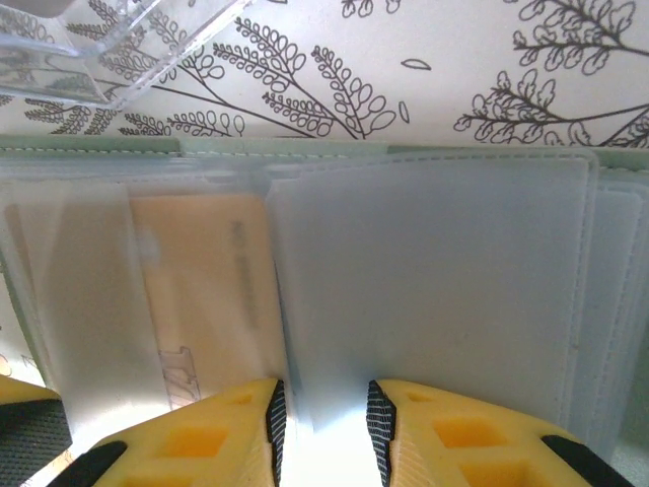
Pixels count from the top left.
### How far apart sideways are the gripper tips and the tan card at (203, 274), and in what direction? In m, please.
left by 0.027

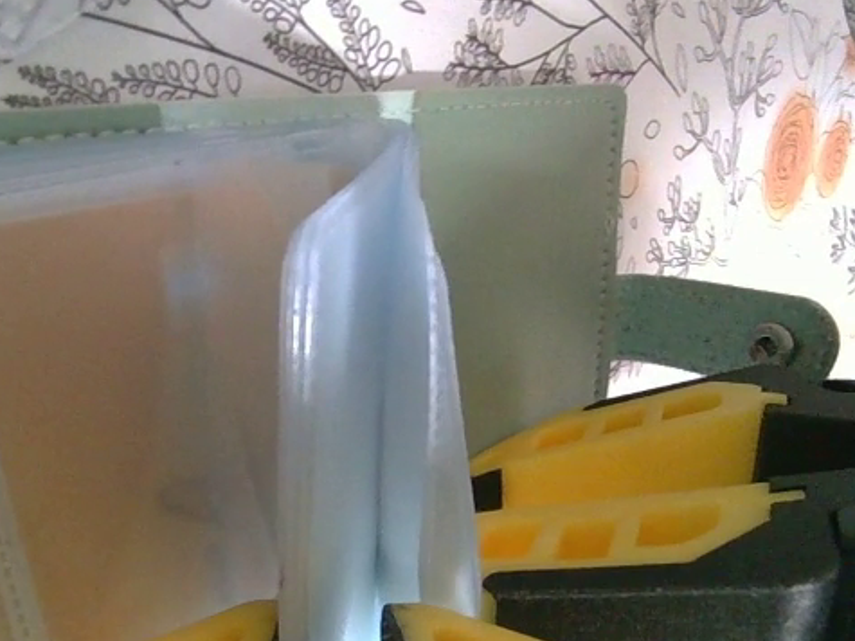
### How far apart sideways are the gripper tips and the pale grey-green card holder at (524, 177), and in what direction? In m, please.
right by 0.036

